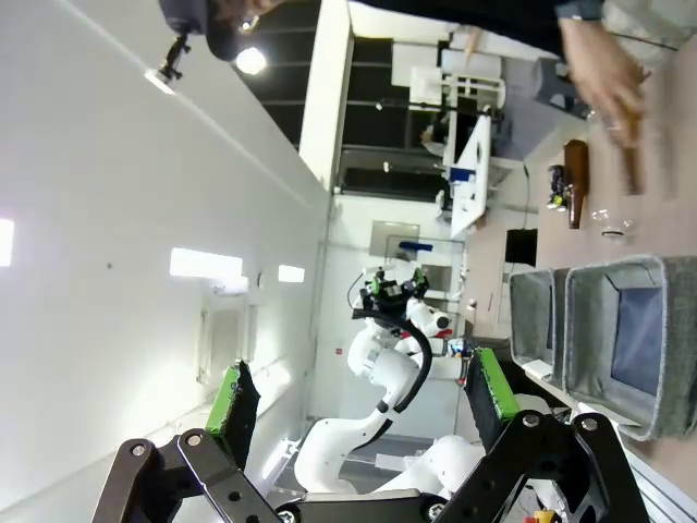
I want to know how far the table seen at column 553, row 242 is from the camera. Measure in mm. around 932 millimetres
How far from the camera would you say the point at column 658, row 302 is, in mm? around 455 millimetres
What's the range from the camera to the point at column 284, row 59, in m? around 6.189 metres
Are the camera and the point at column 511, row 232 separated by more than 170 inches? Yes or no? no
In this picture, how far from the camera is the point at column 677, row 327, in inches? around 12.8 inches
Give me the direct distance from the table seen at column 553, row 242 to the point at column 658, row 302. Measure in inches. around 19.6 inches
